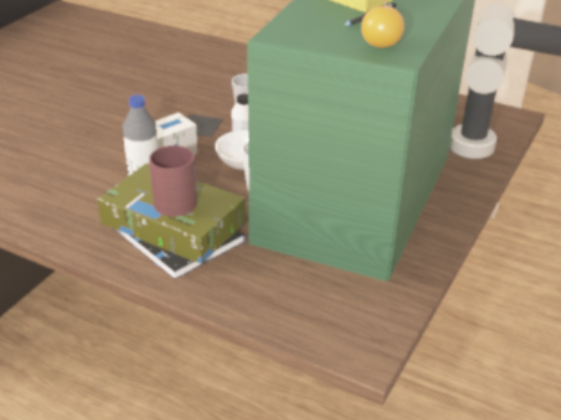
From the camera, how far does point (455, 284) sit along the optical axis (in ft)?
9.115

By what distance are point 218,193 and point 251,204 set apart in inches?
3.57

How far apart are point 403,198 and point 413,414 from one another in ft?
3.904

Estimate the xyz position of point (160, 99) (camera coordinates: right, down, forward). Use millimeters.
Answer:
(-292, -270, 1911)

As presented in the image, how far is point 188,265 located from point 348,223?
11.45 inches

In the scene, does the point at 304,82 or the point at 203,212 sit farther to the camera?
the point at 203,212

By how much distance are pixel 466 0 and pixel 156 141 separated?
63.4cm

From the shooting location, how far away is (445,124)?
5.099 ft

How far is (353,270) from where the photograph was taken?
1.393 metres

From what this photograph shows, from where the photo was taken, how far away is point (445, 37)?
1300 millimetres

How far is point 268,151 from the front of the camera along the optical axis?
1323 mm

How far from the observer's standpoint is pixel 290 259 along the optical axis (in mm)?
1422

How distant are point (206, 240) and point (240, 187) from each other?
10.41 inches

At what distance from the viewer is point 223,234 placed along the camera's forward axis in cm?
141.9

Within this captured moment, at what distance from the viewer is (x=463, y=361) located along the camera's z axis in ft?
8.122

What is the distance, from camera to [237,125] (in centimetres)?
171.0

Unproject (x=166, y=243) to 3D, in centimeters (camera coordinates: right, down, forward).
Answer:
(-20.5, 5.9, 139.9)

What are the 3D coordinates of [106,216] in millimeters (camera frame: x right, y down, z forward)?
(-325, 12, 1451)

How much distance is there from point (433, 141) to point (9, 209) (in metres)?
0.832
